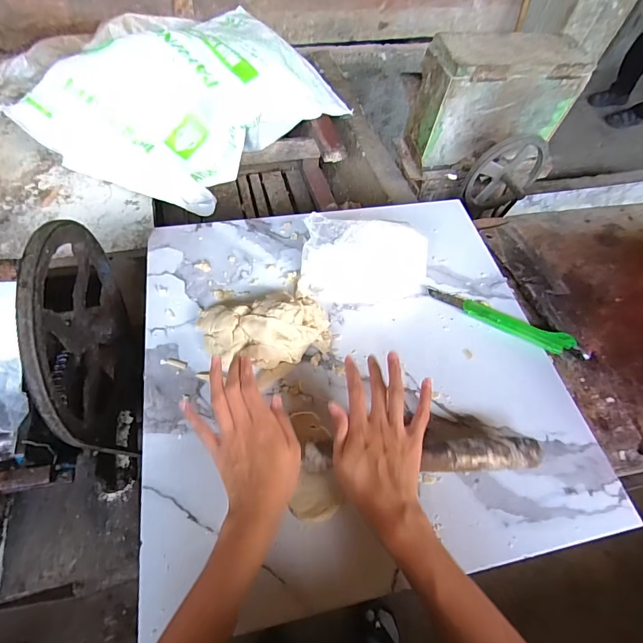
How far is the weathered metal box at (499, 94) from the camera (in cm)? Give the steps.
Opposite edges: (421, 71), (592, 71)
Actual span ≈ 40.4 cm
Span in pixels = 592 − 421 = 171 px
Focal length ≈ 390 px
Depth = focal length × actual span / span in pixels = 390 × 40.4 / 171 = 92.1 cm
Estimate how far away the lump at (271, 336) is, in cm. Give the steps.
Opposite edges: (204, 341), (330, 322)
Actual span ≈ 15.1 cm
Span in pixels = √((330 − 204)² + (341 − 322)²) = 127 px
Depth = focal length × actual span / span in pixels = 390 × 15.1 / 127 = 46.4 cm
